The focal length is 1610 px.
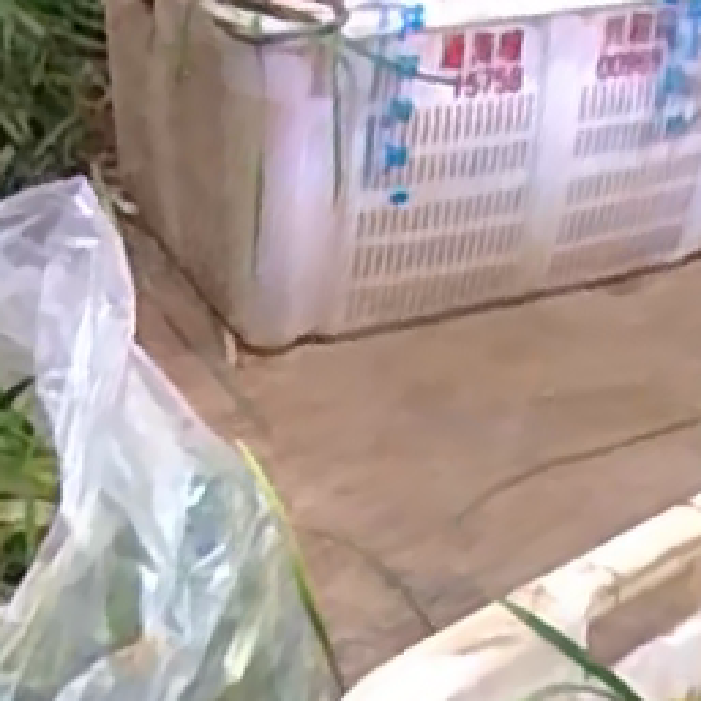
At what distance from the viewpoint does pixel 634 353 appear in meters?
1.776

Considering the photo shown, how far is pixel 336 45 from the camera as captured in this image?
1.425 metres

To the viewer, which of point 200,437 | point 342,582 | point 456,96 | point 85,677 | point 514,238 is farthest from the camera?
point 514,238

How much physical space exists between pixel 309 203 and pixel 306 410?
240 mm

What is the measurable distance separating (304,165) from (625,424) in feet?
1.326

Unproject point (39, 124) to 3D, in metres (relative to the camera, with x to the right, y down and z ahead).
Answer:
(-0.409, -0.298, 2.119)

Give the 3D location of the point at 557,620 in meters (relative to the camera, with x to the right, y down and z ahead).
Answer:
(0.096, 0.124, 0.755)

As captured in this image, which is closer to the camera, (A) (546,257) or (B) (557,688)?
(B) (557,688)

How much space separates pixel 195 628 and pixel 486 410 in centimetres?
97.0

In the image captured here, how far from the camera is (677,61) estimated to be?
164.7cm

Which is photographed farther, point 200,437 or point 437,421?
point 437,421

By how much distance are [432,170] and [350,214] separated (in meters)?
0.094

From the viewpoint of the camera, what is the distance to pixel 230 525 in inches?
28.33

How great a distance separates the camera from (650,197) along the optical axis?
1.774 meters

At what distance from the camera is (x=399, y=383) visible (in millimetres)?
1647

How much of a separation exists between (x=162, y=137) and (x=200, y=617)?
1.069m

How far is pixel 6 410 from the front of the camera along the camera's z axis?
0.861 m

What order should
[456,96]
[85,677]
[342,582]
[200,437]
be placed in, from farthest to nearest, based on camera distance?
[456,96], [342,582], [200,437], [85,677]

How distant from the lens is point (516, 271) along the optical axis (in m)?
1.732

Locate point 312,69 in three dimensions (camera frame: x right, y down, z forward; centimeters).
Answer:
(-3.5, -25.4, 144.5)

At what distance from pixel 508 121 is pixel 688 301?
370mm

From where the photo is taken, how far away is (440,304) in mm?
1703

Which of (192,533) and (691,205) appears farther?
(691,205)
